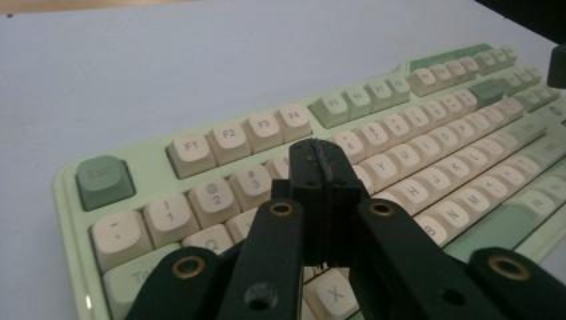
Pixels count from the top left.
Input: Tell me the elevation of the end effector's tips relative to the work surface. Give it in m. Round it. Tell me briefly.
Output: The tips are 0.06 metres up.
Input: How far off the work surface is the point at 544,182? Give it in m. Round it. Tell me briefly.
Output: Its height is 0.03 metres.
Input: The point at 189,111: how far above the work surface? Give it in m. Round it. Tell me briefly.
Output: It's 0.00 metres up.
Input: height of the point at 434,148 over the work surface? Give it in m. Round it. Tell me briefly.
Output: It's 0.03 metres up.
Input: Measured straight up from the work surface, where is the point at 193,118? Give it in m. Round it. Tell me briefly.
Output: It's 0.00 metres up.
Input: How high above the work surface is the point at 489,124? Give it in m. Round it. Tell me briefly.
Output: Its height is 0.03 metres.
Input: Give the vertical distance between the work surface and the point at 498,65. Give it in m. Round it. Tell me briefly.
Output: It's 0.03 metres up.
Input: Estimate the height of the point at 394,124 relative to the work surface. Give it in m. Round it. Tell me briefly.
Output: It's 0.04 metres up.
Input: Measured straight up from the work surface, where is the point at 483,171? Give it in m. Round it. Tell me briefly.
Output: It's 0.03 metres up.
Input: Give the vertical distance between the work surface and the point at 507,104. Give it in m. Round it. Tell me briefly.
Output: Its height is 0.03 metres.
